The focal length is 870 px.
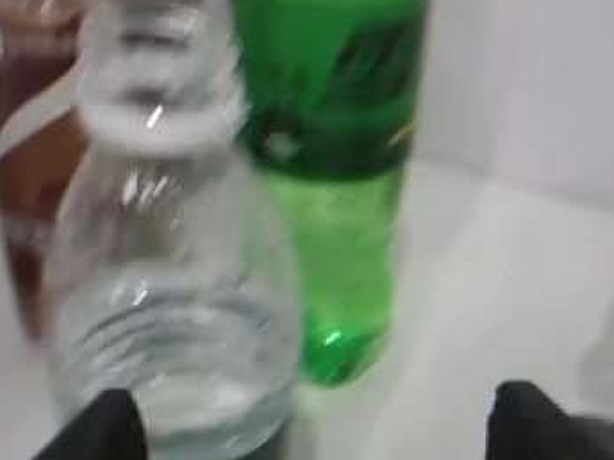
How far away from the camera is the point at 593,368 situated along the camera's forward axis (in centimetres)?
32.7

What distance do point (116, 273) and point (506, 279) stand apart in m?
0.240

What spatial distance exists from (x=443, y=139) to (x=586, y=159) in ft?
0.237

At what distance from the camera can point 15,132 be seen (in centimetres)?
28.2

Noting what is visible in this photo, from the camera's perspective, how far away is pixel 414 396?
30.2cm

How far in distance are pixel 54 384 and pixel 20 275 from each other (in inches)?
5.43

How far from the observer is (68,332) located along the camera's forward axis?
0.172m

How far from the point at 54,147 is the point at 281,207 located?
2.90 inches

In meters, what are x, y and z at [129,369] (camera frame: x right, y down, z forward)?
(-0.034, 0.027, 0.169)

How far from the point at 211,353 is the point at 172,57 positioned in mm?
57

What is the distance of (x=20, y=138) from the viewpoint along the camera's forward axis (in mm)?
281

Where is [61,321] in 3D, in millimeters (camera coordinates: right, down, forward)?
(-48, 18, 174)

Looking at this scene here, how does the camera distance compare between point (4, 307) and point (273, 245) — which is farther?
point (4, 307)

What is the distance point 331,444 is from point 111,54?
160 millimetres

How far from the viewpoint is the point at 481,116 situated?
44.0cm

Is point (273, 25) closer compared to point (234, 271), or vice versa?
point (234, 271)

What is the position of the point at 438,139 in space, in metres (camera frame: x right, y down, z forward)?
(0.068, -0.047, 0.457)

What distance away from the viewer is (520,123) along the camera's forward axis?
0.432 m

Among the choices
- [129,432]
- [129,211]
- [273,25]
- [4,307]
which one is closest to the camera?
[129,432]

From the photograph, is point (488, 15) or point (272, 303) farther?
point (488, 15)

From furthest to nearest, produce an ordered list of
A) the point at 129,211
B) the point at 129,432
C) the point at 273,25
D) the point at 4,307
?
the point at 4,307, the point at 273,25, the point at 129,211, the point at 129,432

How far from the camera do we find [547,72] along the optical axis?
414 millimetres

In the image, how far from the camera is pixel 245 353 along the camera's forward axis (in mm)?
175
